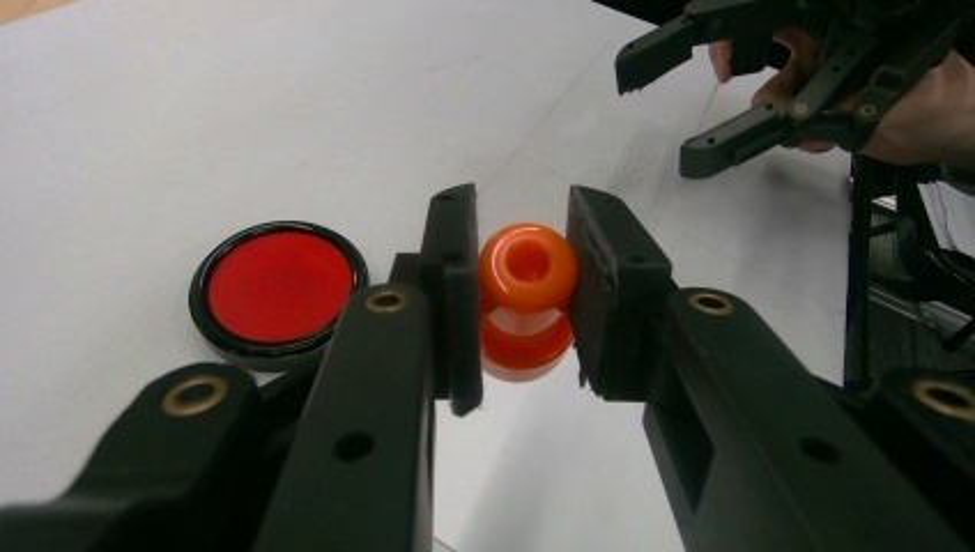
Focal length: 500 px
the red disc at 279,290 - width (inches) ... 2
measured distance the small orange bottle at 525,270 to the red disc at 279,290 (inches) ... 5
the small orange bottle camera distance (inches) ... 4
